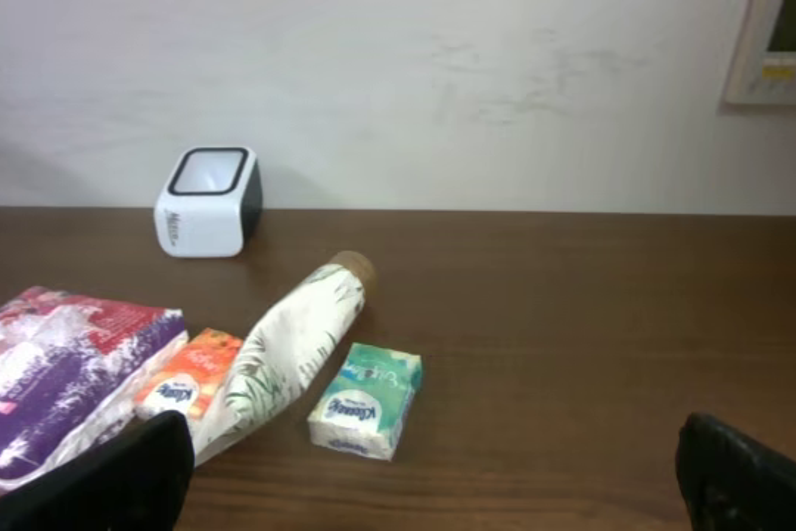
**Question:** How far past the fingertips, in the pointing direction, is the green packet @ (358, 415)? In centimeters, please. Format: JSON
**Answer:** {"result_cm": 15.0}

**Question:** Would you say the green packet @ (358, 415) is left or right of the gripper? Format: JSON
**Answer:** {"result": "left"}

